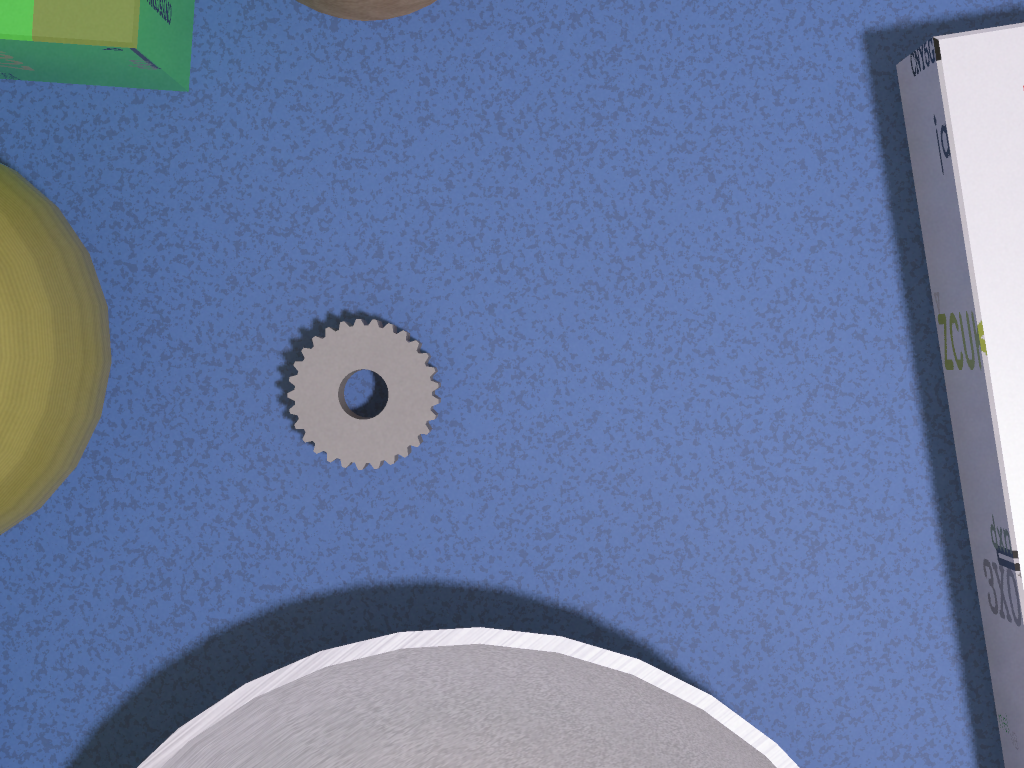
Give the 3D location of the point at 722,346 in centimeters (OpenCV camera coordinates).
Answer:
(4.2, -0.8, 40.7)

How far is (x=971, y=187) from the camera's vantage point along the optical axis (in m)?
0.370

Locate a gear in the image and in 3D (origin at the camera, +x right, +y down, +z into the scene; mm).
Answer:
(331,406), at (-35, 4, 393)

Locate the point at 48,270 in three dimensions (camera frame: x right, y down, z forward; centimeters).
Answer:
(-8.1, -2.0, 35.3)

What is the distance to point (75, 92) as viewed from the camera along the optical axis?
40.6 cm

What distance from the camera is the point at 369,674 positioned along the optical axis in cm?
37.7

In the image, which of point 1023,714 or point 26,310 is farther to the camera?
point 1023,714

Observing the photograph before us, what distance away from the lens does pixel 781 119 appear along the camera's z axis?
0.406 m

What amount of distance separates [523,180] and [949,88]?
0.286 ft

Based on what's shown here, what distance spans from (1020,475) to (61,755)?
0.646ft

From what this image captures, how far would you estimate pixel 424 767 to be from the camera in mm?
399

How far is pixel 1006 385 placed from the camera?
370 millimetres

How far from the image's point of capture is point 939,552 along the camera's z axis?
1.336 feet

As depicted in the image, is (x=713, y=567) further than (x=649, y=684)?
Yes

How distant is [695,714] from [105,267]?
0.147m

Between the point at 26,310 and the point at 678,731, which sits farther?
the point at 678,731

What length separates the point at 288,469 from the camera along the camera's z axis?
407 mm

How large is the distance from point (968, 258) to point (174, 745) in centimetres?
17.0
